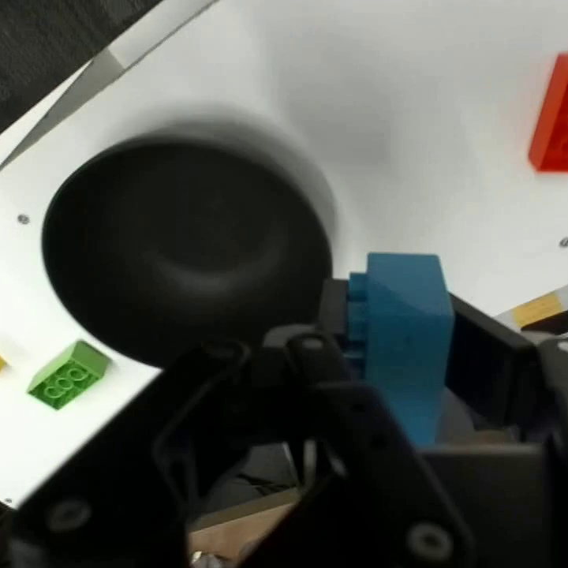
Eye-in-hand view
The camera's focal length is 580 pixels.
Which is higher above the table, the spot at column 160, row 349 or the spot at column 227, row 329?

the spot at column 160, row 349

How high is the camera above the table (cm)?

33.7 cm

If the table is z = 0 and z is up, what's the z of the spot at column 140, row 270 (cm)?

1.8 cm

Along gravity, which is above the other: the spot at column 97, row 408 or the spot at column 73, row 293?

the spot at column 73, row 293

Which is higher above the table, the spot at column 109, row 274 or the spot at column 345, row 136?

the spot at column 109, row 274

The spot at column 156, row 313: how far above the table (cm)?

3.3 cm

